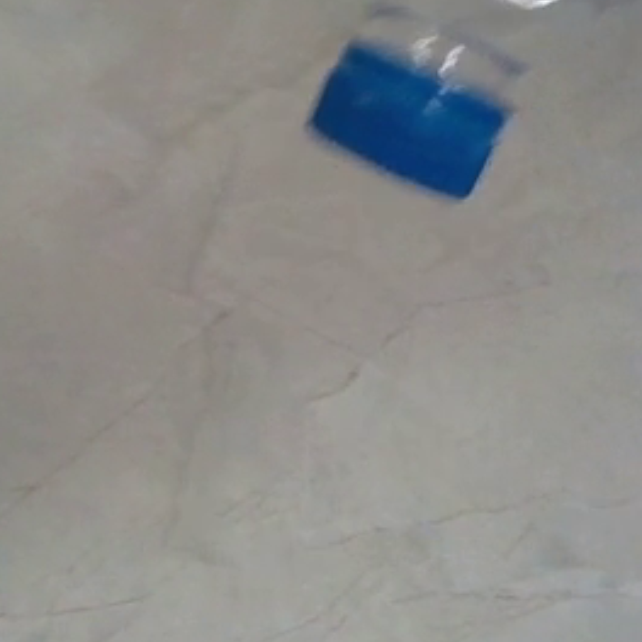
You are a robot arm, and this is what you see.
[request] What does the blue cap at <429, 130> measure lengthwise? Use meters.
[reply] 0.031 meters
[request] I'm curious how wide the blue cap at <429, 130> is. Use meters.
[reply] 0.019 meters
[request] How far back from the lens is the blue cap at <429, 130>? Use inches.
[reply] 6.4 inches
